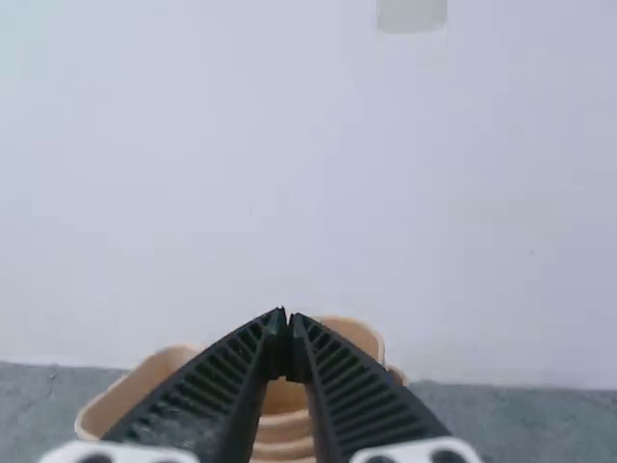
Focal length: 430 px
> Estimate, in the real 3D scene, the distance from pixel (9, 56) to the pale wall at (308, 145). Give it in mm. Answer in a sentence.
The estimated distance from the pale wall at (308, 145) to pixel (9, 56) is 322 mm.
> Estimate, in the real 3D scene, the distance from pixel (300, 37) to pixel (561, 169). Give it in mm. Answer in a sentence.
The estimated distance from pixel (561, 169) to pixel (300, 37) is 264 mm.
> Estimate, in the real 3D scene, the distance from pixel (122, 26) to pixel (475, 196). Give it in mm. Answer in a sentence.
The estimated distance from pixel (475, 196) to pixel (122, 26) is 370 mm.
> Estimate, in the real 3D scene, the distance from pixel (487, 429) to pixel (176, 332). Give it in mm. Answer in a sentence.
The estimated distance from pixel (176, 332) to pixel (487, 429) is 355 mm.
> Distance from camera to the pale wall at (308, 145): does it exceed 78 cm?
no
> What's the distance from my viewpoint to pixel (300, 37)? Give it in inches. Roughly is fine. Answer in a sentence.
The distance between the lens and pixel (300, 37) is 15 in.
